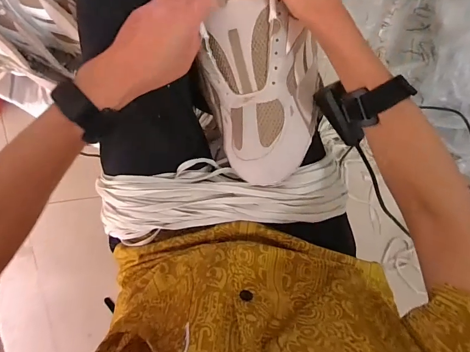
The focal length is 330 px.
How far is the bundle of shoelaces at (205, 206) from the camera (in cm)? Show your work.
Edges: (100, 212), (343, 179)
Actual size ≈ 29.2 cm
Size in the image = √((343 - 100)² + (212 - 179)²) = 245 px
Distance = focal length × actual size / size in the image = 330 × 29.2 / 245 = 39.3 cm
